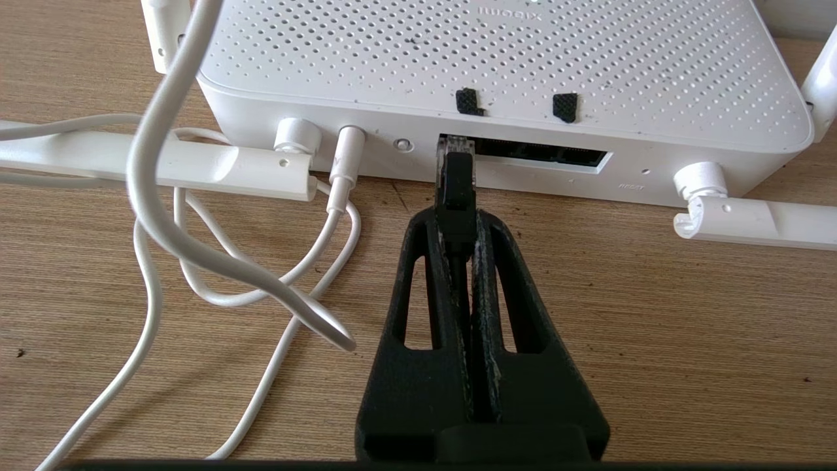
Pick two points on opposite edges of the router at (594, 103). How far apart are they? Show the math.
Actual size ≈ 20.1 cm
Edges: (208, 103), (805, 103)
Size in the image = 805 - 208 = 597 px
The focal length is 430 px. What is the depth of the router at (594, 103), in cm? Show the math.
Distance from the camera = focal length × actual size / size in the image = 430 × 20.1 / 597 = 14.5 cm
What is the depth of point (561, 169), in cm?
14.9
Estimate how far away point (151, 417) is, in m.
0.118
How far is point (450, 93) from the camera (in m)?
0.136
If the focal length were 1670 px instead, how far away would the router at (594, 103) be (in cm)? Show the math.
Distance from the camera = focal length × actual size / size in the image = 1670 × 20.1 / 597 = 56.2 cm
